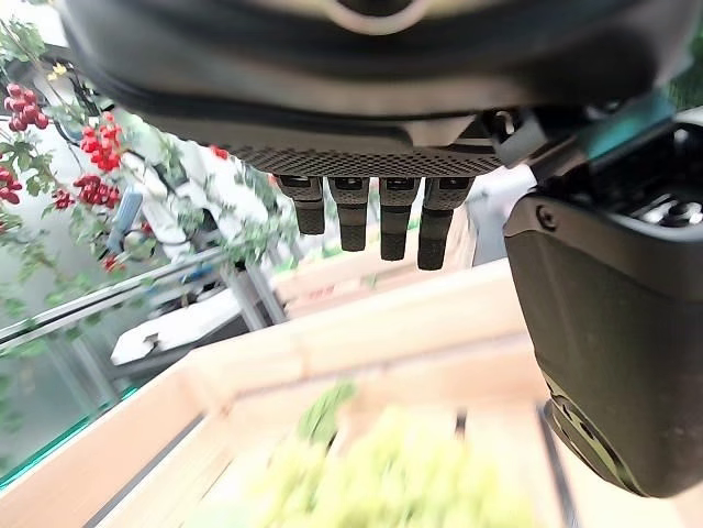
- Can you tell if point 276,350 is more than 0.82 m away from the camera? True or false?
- False
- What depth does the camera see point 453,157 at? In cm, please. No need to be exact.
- 8 cm
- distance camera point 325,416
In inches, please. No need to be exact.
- 12 in
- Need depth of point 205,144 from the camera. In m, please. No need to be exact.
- 0.07 m
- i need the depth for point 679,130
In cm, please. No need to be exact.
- 5 cm
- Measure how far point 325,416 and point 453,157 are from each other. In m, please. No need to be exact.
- 0.28 m
